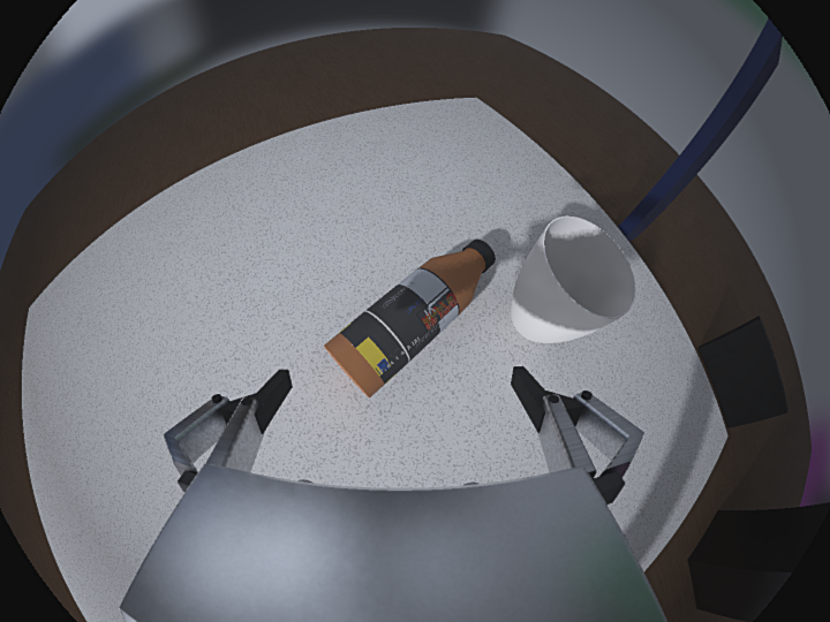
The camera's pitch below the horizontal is 66°.
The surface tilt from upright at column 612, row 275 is 2°.
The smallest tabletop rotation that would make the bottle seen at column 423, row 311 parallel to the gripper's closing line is 44°.
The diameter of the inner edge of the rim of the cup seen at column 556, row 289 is 0.085 m.
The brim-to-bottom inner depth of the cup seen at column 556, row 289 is 0.095 m.
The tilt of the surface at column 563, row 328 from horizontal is 86°.
